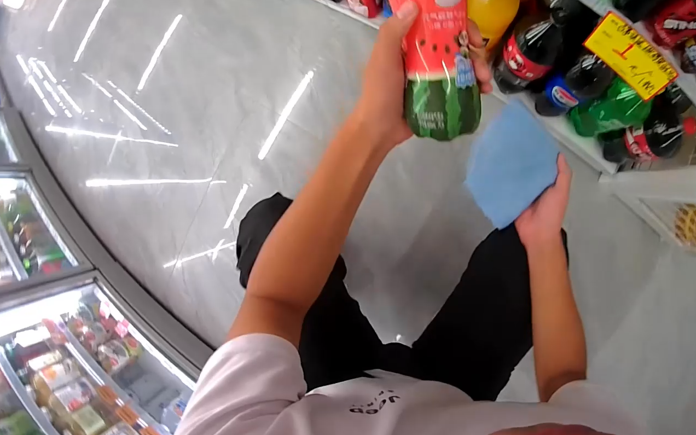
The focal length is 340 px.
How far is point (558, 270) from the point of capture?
401mm

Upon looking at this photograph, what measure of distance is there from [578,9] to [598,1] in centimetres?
21.7

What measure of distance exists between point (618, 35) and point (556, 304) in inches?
15.45

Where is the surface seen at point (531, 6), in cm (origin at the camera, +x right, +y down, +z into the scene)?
(32.7, -37.3, 44.9)

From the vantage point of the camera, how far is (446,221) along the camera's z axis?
0.878 meters

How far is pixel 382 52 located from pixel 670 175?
795mm

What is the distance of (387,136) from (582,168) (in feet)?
2.373

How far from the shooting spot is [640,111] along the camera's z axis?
1.347ft

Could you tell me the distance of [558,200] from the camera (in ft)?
1.302

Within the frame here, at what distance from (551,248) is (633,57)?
306mm

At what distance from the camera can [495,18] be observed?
0.472m

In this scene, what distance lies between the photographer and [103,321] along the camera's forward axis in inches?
34.36

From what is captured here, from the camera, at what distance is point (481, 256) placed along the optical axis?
56.0cm

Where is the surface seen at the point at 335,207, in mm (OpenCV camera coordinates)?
(-12, -9, 330)

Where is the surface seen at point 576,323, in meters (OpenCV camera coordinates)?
(0.327, 0.165, 0.391)

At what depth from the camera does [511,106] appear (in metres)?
0.424

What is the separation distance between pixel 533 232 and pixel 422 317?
56.4 cm

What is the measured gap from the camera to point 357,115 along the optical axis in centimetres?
29.0
